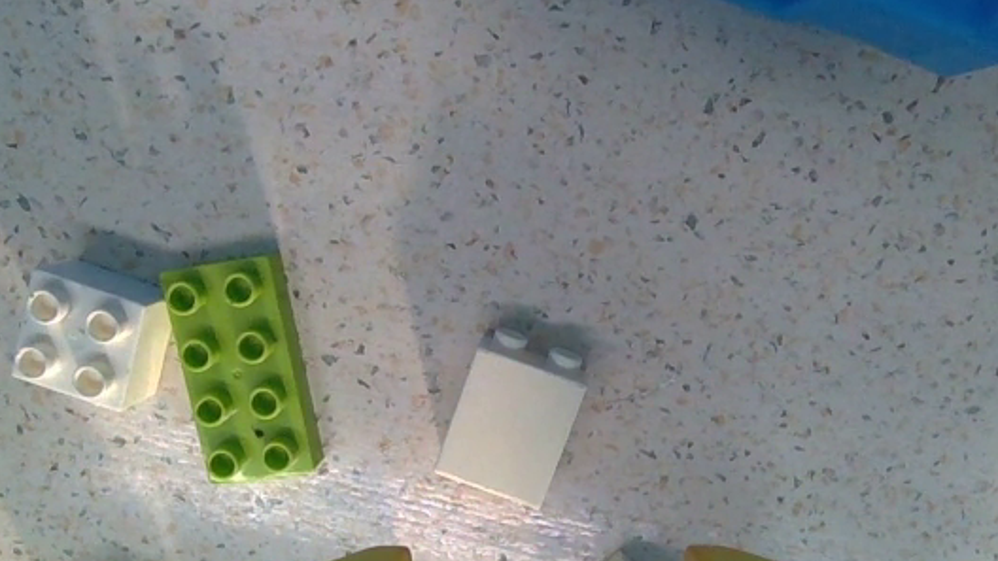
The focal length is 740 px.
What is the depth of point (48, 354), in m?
0.20
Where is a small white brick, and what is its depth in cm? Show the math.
Pixel: (93, 331)
Endpoints: (72, 395), (113, 273)
Size in pixels = sqrt((113 - 72)^2 + (395 - 273)^2) = 129 px
Real size ≈ 3.5 cm
Distance from the camera = focal length * real size / size in pixels = 740 * 3.5 / 129 = 20.1 cm
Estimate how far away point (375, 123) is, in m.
0.20
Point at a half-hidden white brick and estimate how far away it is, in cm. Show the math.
Pixel: (518, 407)
Endpoints: (488, 489), (536, 356)
Size in pixels = sqrt((536 - 488)^2 + (489 - 356)^2) = 141 px
Real size ≈ 4.0 cm
Distance from the camera = focal length * real size / size in pixels = 740 * 4.0 / 141 = 21.0 cm
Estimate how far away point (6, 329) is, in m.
0.22
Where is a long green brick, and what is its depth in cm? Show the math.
Pixel: (227, 306)
Endpoints: (219, 262), (266, 478)
Size in pixels = sqrt((266 - 219)^2 + (478 - 262)^2) = 221 px
Real size ≈ 6.3 cm
Distance from the camera = focal length * real size / size in pixels = 740 * 6.3 / 221 = 21.1 cm
